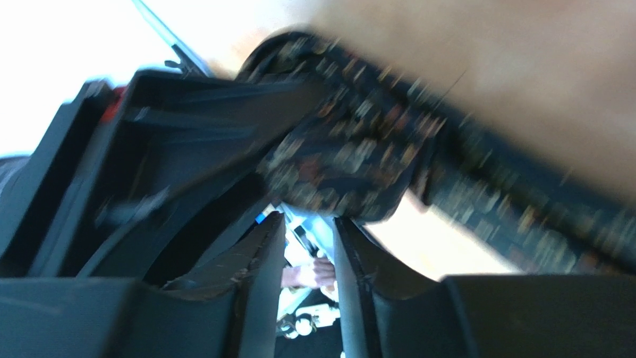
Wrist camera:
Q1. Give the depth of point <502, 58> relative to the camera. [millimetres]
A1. 77mm

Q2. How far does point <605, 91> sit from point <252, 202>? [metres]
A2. 0.120m

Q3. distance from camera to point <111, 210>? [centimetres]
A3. 11.1cm

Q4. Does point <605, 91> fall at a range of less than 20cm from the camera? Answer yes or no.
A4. Yes

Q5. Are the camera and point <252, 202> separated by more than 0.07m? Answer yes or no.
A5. Yes

